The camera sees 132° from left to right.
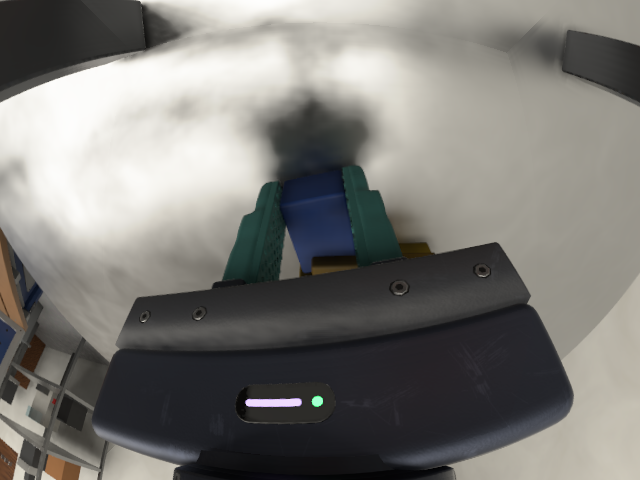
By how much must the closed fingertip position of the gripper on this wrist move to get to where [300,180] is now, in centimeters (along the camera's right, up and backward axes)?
(-0.7, 0.5, 0.0)

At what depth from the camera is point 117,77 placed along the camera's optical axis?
0.11 metres

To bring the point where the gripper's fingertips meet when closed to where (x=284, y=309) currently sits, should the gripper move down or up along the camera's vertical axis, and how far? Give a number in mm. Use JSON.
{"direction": "down", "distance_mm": 44}

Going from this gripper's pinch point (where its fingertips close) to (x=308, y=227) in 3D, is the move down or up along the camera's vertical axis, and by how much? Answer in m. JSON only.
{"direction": "down", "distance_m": 0.022}

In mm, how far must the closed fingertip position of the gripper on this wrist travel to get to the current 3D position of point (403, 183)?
54

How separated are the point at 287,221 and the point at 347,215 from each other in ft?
0.10

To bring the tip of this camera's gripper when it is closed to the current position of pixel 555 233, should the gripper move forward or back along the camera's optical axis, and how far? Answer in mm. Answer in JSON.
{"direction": "forward", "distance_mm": 36}

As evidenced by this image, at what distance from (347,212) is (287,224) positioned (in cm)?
3.1

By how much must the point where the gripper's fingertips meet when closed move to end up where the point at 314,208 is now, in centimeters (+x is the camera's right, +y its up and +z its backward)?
(0.1, -1.3, 1.5)

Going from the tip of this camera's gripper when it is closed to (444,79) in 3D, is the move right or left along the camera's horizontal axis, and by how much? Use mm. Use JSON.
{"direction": "right", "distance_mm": 68}

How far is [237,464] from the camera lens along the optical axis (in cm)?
3.2

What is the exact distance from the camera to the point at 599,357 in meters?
0.62

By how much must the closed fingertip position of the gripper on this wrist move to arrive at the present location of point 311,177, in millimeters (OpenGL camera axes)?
(-1, 7, 0)

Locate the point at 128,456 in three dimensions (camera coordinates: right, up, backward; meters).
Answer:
(-2.054, -2.323, -1.805)

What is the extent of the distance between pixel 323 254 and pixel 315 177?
43 millimetres

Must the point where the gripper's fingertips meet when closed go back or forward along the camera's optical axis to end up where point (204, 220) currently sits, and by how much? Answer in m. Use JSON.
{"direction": "forward", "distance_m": 0.022}

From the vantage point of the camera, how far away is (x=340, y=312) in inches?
2.30

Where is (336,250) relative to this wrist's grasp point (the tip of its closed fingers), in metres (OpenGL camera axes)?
(0.012, -0.034, -0.003)

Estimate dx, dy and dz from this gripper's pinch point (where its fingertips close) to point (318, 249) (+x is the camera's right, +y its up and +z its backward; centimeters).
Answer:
(0.2, -3.3, -0.3)

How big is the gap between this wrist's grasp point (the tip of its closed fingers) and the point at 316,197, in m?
0.02
